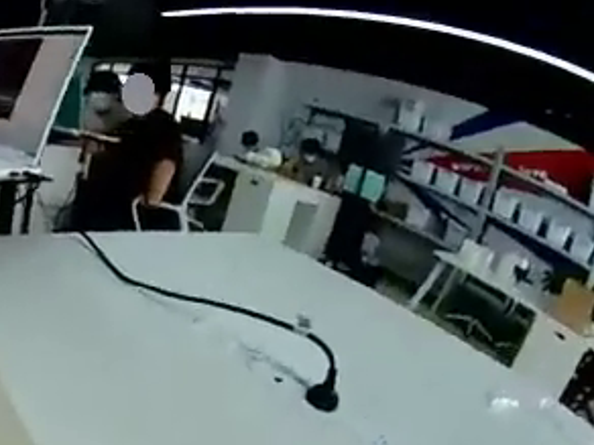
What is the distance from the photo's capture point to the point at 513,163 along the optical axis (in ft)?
15.31

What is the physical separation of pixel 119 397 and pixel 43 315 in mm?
157

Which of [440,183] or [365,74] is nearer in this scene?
[440,183]

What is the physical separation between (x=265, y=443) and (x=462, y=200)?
4.82 meters

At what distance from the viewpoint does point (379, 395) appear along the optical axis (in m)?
0.50

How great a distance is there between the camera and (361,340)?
0.66 m

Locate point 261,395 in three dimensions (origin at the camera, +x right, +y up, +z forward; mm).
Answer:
(-31, -172, 405)

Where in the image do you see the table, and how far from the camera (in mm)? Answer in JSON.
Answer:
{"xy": [375, 441], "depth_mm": 395}

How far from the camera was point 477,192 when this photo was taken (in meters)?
4.65

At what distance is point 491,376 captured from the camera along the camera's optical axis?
29.11 inches

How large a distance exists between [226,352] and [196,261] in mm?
327

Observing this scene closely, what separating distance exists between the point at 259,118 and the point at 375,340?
526.3 cm

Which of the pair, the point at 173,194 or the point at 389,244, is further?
the point at 389,244

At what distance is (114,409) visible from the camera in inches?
11.72

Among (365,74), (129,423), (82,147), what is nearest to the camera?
(129,423)

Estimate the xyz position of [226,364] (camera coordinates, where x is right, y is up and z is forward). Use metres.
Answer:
(-0.073, -0.152, 0.438)

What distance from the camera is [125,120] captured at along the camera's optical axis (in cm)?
202.9

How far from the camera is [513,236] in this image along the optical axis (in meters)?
4.41
